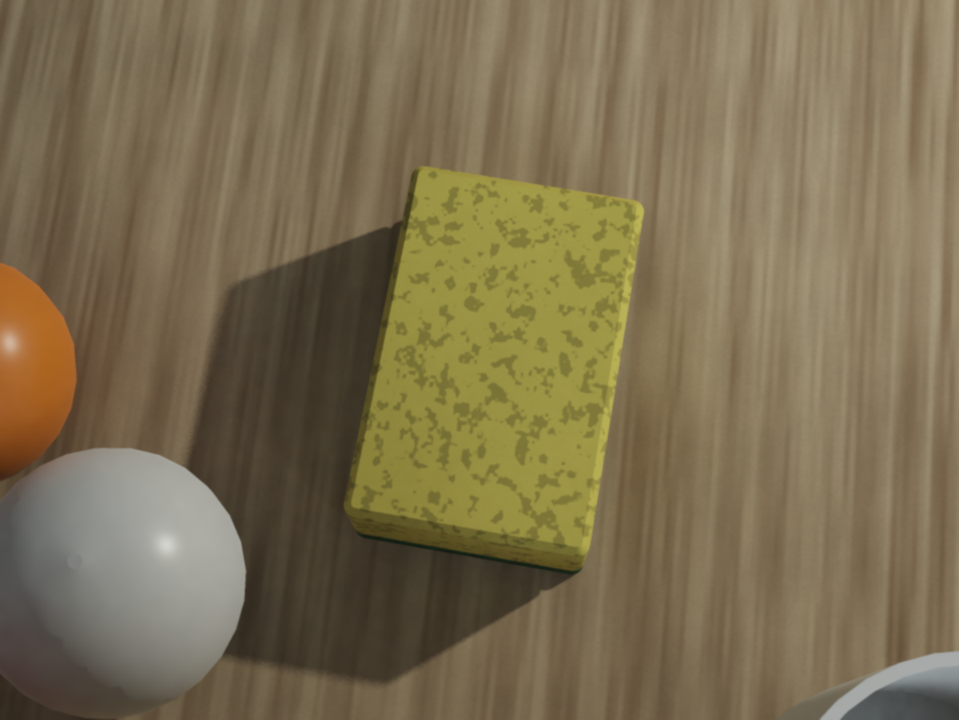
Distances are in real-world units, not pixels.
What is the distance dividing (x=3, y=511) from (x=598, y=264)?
161 mm

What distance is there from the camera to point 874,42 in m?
0.466

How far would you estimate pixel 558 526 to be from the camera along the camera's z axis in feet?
1.286

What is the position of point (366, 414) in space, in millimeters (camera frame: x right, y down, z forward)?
(-29, 14, 401)

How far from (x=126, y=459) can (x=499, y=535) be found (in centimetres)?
9.3

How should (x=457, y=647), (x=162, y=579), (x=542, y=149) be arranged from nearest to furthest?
(x=162, y=579), (x=457, y=647), (x=542, y=149)

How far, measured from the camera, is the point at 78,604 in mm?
358

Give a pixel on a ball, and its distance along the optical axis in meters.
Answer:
(114,582), 0.359 meters

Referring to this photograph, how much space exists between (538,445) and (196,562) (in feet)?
0.294

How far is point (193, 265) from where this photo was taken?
449 millimetres

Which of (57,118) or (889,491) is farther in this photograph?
(57,118)

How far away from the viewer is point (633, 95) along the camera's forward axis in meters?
0.462

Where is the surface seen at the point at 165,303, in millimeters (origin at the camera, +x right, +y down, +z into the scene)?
(-89, -16, 446)

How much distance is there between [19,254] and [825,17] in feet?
0.809

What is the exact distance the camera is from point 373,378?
404 mm

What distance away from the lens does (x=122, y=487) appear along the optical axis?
371 millimetres

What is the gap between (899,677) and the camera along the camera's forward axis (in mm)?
335
